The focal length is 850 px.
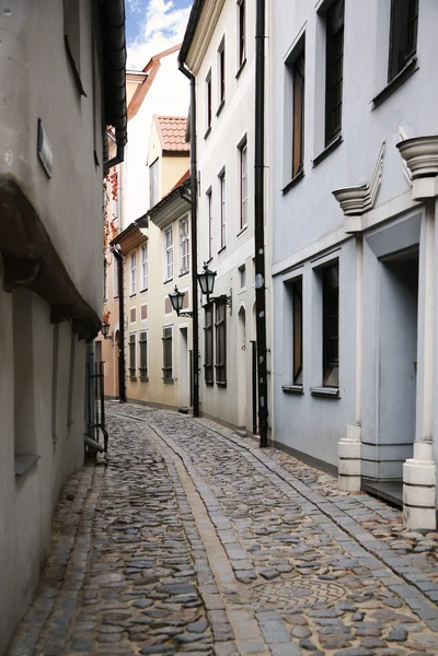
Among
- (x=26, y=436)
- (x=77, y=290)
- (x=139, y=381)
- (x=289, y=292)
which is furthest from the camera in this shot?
(x=139, y=381)

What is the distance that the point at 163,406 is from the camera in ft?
85.9

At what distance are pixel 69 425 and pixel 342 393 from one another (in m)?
3.04

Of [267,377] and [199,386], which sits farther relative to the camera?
[199,386]

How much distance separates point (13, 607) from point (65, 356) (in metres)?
4.14

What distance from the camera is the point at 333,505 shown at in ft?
25.6

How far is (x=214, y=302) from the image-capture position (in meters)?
18.3

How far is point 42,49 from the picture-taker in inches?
160

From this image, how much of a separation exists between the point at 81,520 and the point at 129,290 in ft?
83.5

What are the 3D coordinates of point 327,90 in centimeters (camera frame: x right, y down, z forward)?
(136, -298, 1062)

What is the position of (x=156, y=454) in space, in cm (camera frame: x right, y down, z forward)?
(-94, 188, 1260)

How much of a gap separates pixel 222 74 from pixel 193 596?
15.4 metres

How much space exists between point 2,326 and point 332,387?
6534 millimetres

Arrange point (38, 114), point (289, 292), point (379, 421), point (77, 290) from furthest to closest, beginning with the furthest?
point (289, 292)
point (379, 421)
point (77, 290)
point (38, 114)

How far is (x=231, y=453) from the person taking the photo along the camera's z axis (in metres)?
12.4

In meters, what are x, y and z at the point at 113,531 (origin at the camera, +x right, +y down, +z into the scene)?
(-0.86, 1.66, 6.89)

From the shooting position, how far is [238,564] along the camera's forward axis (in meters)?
5.78

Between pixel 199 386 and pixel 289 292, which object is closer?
pixel 289 292

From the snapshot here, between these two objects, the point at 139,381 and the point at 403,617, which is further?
the point at 139,381

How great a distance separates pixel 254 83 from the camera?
1451 centimetres

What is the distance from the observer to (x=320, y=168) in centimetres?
1041

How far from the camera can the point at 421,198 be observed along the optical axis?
263 inches

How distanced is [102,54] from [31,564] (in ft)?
23.2
